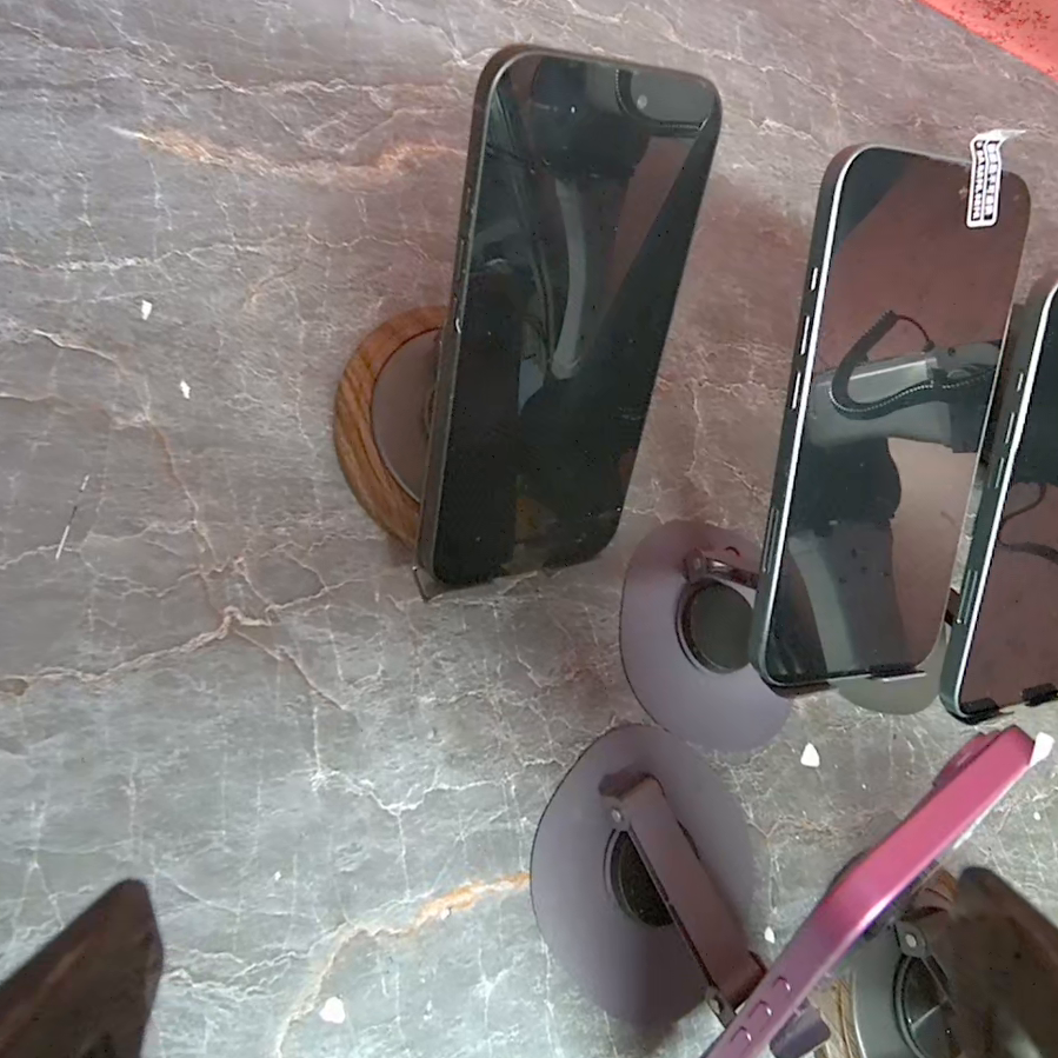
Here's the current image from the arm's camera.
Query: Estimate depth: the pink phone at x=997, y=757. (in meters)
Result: 0.165 m
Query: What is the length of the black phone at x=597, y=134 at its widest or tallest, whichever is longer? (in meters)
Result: 0.144 m
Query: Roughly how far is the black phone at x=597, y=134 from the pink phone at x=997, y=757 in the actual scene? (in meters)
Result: 0.161 m
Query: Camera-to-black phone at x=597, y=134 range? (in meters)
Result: 0.200 m
